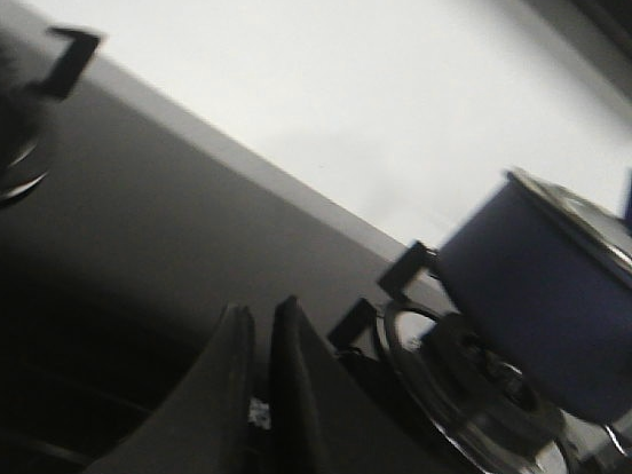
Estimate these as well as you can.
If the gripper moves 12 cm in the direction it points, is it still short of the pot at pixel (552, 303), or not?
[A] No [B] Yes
[B]

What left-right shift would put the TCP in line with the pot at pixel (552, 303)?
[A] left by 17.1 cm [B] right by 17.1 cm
[B]

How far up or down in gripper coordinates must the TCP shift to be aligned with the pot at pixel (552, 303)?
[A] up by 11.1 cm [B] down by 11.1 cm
[B]

